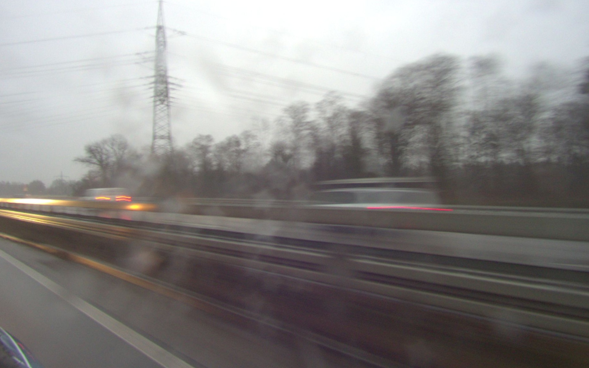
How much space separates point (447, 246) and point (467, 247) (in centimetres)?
16

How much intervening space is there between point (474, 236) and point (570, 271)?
3.11ft

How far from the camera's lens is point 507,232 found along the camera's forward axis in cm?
277

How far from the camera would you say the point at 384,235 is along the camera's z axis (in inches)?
135

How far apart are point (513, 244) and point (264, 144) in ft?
180

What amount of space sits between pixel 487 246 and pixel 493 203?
0.37 meters

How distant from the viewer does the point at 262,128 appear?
5598 centimetres

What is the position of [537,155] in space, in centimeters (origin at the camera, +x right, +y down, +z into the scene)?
(2355, -263, 3297)

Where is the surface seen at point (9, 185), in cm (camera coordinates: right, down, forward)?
(-6338, 29, 7133)

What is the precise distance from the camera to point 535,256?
2955mm

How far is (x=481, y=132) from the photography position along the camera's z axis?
43.8 m

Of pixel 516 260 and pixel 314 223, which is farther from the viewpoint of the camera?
pixel 314 223

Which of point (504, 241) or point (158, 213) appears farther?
point (158, 213)

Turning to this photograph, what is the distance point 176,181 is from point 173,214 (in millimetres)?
62686

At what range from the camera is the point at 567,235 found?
8.64 ft

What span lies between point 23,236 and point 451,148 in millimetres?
38402

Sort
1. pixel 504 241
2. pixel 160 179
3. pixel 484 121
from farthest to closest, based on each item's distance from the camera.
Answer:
pixel 160 179, pixel 484 121, pixel 504 241

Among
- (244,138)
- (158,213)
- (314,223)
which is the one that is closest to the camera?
(314,223)

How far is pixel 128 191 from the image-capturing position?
25.3m

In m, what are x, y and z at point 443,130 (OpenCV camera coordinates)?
(14.62, -5.10, 33.13)

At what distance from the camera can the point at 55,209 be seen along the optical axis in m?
12.0

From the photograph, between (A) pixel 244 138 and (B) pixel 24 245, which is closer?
(B) pixel 24 245

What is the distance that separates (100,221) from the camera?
28.0ft
